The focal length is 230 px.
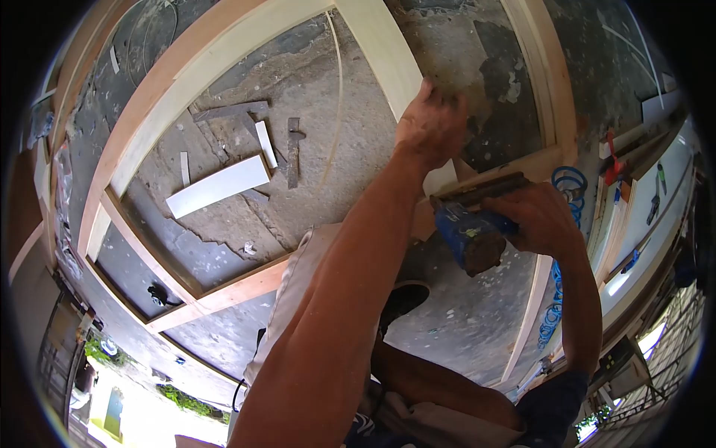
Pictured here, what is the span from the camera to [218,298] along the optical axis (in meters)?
0.498

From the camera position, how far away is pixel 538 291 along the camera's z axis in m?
0.597

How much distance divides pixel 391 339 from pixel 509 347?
0.742 m

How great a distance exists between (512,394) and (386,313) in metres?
2.814

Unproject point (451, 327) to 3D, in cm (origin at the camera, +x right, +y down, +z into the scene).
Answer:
(30.3, 29.9, 68.0)

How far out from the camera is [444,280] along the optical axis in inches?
21.44

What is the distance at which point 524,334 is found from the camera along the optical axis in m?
0.799

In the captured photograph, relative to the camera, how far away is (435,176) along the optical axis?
0.343 meters

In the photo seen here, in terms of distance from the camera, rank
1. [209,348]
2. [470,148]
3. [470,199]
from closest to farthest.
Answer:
[470,199], [470,148], [209,348]

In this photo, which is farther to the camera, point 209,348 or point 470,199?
point 209,348

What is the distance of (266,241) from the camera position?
0.450 metres

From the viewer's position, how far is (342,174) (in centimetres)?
37.7

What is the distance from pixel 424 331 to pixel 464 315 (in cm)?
14.1

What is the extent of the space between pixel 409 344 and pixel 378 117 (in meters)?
0.705

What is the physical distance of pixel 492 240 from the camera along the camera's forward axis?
0.735ft

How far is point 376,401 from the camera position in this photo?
11.67 inches

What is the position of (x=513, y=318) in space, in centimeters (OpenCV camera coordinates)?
(60.0, 31.7, 71.5)

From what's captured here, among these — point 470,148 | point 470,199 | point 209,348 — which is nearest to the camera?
point 470,199

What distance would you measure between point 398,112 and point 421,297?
1.337 feet

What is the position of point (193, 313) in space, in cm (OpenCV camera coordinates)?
(-49.5, 22.9, 52.9)

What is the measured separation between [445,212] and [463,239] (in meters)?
0.065

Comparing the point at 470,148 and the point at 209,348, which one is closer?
the point at 470,148
